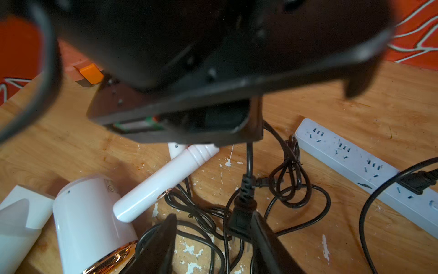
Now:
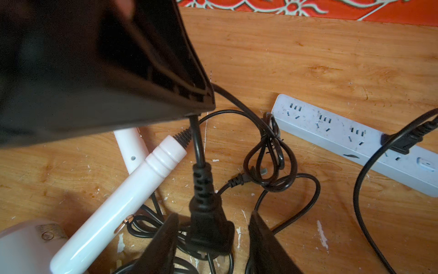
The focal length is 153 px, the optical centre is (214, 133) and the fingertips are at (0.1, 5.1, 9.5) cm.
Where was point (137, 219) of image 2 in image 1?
[171, 194]
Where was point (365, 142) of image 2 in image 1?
[380, 175]
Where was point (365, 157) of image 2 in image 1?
[376, 188]
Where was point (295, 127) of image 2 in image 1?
[315, 149]
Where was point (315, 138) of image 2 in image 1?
[332, 162]
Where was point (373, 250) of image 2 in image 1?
[372, 273]
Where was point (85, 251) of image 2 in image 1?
[136, 207]
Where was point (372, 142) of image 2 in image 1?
[387, 176]
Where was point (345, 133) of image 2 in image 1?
[362, 164]
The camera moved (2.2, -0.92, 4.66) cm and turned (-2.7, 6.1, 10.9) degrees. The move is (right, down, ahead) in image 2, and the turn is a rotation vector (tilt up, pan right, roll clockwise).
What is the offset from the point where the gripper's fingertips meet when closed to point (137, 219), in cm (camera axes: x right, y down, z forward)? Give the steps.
Match in image 1: (171, 194)
Lens distortion: small
With the camera's turn undone = (171, 194) rotated by (2.7, -6.1, -10.9) degrees = (166, 196)
Disparity in x = 166 - 137 = 29 px
Pixels from centre = 166 - 214 = -48 px
Depth = (focal length × move right - pixels from centre × move ahead) / disparity = (153 × 2.2 - (-48) × 4.66) / 29 = (336.6 - (-223.68)) / 29 = 560.28 / 29 = 19.3 cm
Right of the camera ≈ -9.7 cm
Down from the camera ≈ 10.0 cm
From the fingertips = (right, down, depth) - fingertips = (-9.7, 10.0, 19.3) - (0.1, 5.1, 9.5) = (-9.8, 4.9, 9.8) cm
Between the fingers? no
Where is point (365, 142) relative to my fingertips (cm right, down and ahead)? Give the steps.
Match in image 1: (380, 175)
Lens distortion: small
With the camera's turn undone = (380, 175) rotated by (2.7, -6.1, -10.9) degrees = (351, 136)
Disparity in x = 351 - 365 = -14 px
Pixels from centre = 351 - 214 = 137 px
Depth = (focal length × move right - pixels from centre × move ahead) / disparity = (153 × 2.2 - 137 × 4.66) / (-14) = (336.6 - 638.42) / (-14) = -301.82 / (-14) = 21.6 cm
Right of the camera ≈ 21.4 cm
Down from the camera ≈ 1.1 cm
From the fingertips = (right, down, depth) - fingertips = (21.4, 1.1, 21.6) - (0.1, 5.1, 9.5) = (21.3, -4.0, 12.1) cm
Between the fingers? no
